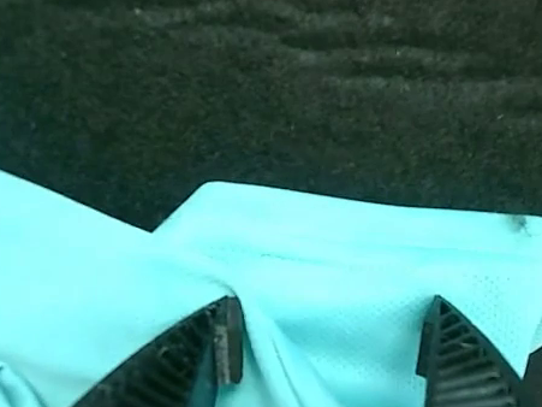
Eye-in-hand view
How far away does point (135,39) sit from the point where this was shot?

138 millimetres

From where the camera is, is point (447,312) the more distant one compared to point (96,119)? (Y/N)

N

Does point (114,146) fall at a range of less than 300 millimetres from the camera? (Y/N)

Y

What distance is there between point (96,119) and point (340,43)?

65 millimetres

